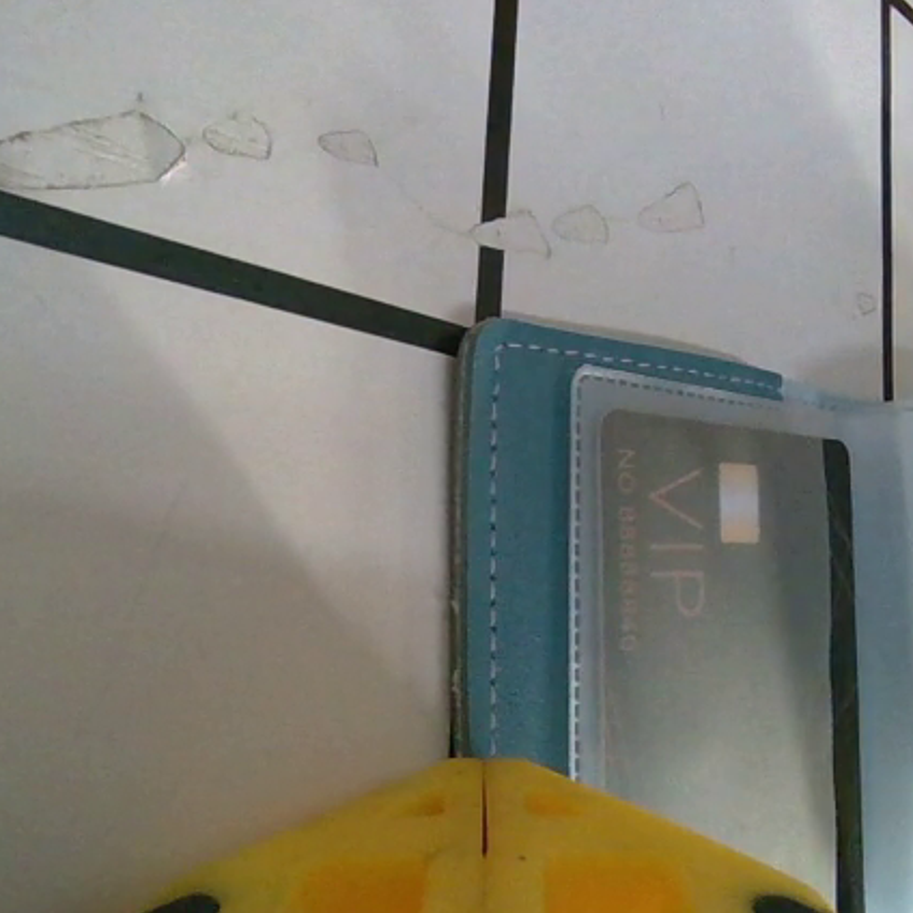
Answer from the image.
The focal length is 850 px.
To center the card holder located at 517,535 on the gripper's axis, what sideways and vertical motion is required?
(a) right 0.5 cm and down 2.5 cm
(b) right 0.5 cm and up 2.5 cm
b
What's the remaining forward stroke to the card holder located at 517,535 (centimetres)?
1.7 cm
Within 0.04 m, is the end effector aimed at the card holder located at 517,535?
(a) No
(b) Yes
b
